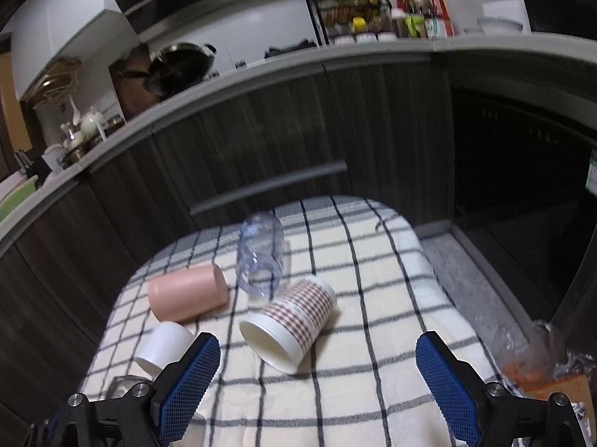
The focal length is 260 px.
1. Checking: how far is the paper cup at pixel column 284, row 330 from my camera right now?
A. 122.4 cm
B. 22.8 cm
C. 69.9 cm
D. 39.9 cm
B.
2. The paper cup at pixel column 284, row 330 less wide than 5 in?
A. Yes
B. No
A.
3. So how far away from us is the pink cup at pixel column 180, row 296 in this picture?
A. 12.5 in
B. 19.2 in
A.
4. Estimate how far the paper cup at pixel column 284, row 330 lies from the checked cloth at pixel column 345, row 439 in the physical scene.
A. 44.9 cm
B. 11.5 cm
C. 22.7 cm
B.
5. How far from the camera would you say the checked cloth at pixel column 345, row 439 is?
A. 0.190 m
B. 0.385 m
A.
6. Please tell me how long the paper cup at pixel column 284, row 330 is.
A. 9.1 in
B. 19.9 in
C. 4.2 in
C.
